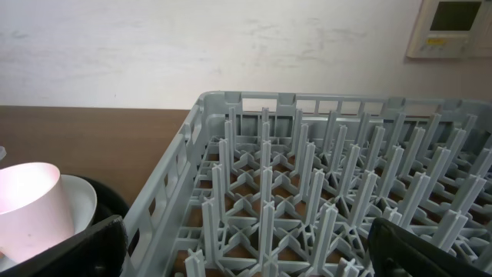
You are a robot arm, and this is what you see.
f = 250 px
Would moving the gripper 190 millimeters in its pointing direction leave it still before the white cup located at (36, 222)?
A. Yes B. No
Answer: B.
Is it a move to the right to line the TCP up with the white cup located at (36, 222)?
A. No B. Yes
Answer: A.
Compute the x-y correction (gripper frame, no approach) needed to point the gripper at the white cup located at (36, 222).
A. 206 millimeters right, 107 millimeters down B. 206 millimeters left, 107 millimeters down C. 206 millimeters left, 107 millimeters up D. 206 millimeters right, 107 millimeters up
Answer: B.
